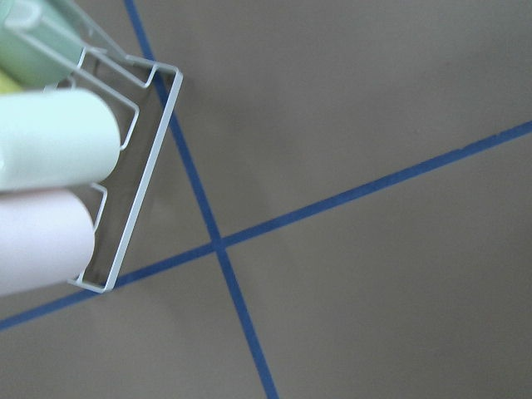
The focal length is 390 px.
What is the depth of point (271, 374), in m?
0.336
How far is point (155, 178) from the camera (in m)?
0.370
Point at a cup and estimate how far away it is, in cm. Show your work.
Position in the image: (46, 232)
Edges: (40, 192), (49, 284)
Size in pixels = √((49 - 40)² + (284 - 192)²) = 92 px
Physical size ≈ 6.3 cm
Distance = focal length · physical size / size in pixels = 390 · 6.3 / 92 = 26.7 cm
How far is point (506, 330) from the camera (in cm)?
31.8
